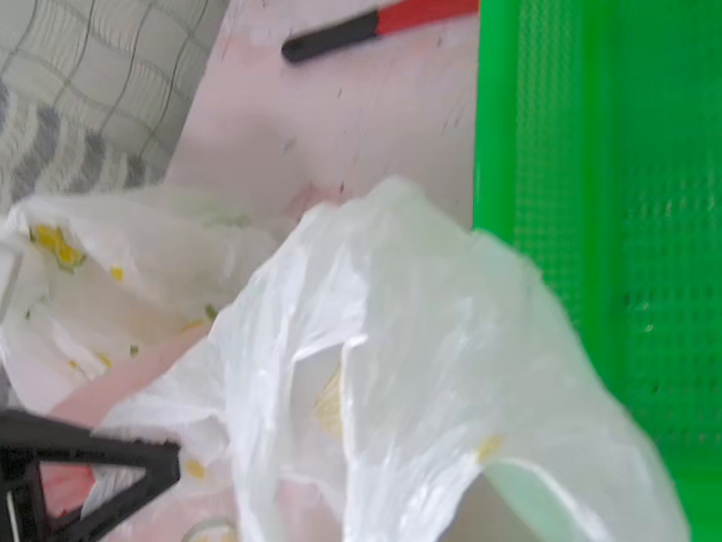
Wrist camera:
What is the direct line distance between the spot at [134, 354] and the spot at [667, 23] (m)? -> 0.394 m
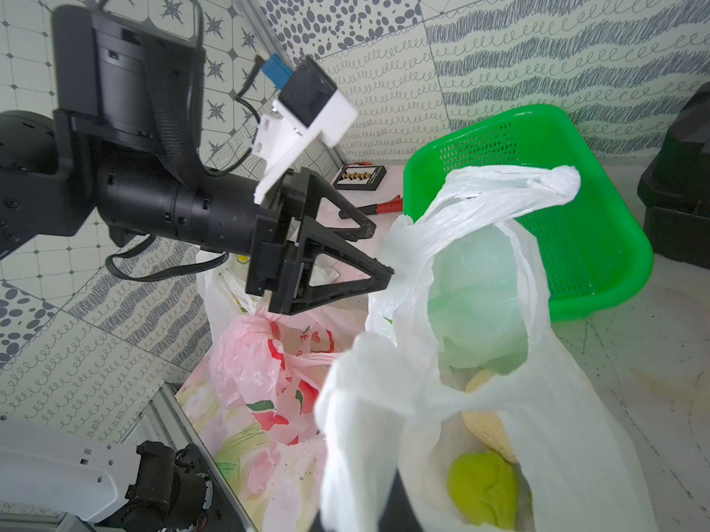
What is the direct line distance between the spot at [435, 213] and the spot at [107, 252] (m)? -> 0.636 m
